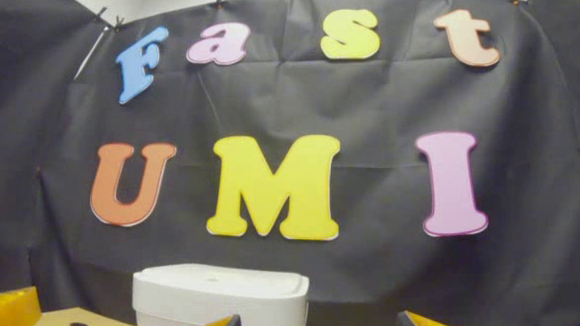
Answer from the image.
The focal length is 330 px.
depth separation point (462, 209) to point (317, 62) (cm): 26.4
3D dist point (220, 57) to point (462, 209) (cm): 91.7
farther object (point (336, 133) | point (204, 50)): point (204, 50)
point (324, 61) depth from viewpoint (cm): 93.2
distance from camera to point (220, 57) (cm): 101.8
